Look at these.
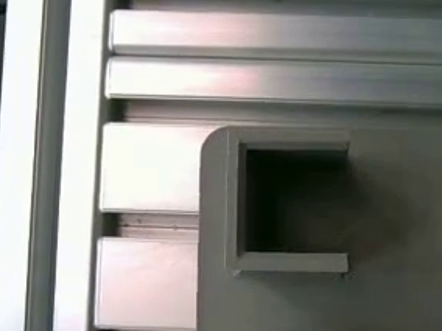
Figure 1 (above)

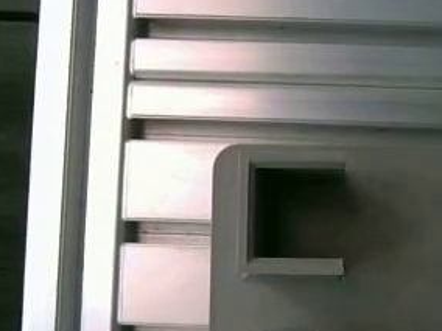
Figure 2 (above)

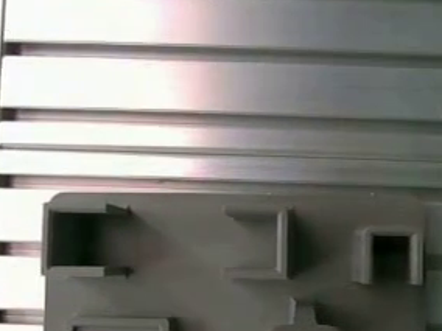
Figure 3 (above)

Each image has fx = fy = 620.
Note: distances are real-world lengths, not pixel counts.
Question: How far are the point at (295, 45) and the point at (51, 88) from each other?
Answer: 14.7 centimetres

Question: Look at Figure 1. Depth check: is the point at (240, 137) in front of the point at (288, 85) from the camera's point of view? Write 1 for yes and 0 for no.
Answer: 1

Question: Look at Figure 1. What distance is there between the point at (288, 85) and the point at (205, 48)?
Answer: 3.2 centimetres

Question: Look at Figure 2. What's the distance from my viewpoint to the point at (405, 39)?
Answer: 24.0 centimetres

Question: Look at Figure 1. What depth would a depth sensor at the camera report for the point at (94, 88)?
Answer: 22.6 centimetres

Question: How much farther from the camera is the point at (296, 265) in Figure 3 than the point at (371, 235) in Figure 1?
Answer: 15.0 centimetres

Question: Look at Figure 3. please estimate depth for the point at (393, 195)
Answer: 34.8 centimetres

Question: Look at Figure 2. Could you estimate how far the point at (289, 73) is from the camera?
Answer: 24.3 centimetres

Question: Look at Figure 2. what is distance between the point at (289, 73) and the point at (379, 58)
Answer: 3.5 centimetres

